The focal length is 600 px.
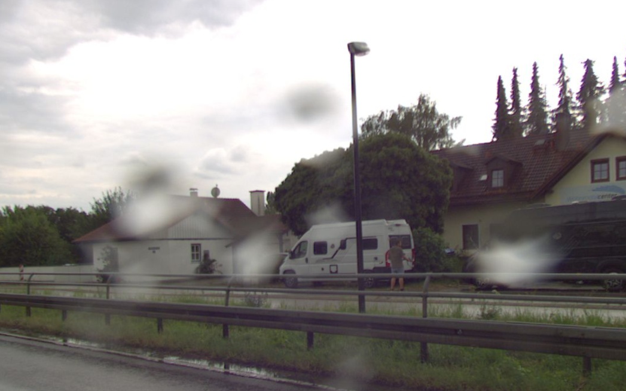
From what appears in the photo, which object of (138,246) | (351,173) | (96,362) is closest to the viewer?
(96,362)

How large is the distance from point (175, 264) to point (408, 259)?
20.8 meters

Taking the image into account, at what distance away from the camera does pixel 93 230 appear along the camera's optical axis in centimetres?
4501

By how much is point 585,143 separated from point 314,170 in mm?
16203

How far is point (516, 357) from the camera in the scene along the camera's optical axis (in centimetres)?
815

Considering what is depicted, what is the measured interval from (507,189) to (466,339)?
27978 millimetres

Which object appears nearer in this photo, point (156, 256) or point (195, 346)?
point (195, 346)

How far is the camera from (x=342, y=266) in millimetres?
23649

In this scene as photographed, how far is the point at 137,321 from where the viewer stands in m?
13.8

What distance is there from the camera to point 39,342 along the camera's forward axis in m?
11.5

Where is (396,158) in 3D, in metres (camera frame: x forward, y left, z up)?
(27.15, -3.71, 1.56)

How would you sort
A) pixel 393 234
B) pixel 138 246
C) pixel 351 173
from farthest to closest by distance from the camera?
pixel 138 246, pixel 351 173, pixel 393 234

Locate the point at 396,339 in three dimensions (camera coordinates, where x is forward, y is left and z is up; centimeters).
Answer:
(766, -108, -182)

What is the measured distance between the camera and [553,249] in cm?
1898

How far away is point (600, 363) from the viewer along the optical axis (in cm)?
736

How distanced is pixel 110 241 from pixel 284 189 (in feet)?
46.2

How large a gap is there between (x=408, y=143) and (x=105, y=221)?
26.5 metres

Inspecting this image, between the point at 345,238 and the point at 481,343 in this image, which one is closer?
the point at 481,343

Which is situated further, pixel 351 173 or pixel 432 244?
pixel 351 173

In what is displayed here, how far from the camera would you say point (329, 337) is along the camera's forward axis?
10038 millimetres

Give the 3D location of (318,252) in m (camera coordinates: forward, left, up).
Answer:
(25.02, -0.23, -2.34)

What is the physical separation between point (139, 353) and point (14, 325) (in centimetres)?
567

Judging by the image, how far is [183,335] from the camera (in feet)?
36.7
